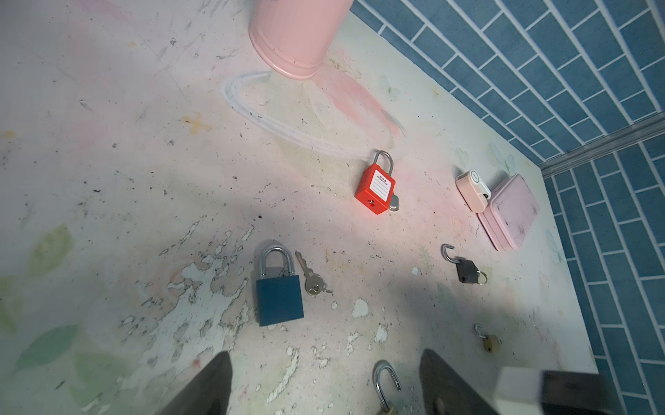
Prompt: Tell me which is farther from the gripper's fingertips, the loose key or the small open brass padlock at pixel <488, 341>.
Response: small open brass padlock

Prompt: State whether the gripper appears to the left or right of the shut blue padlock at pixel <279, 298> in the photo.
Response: right

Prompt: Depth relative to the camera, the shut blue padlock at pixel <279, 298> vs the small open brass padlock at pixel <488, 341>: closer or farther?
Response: closer

